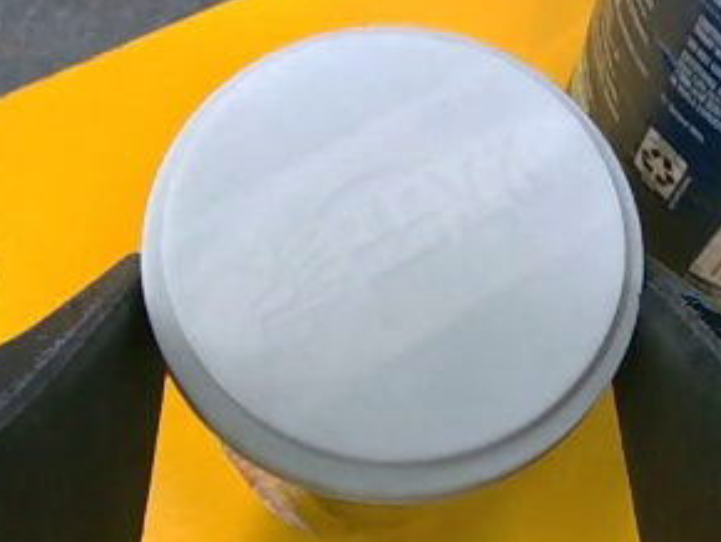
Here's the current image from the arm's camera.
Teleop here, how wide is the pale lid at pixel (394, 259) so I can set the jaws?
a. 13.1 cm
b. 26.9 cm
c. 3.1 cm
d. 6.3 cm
d
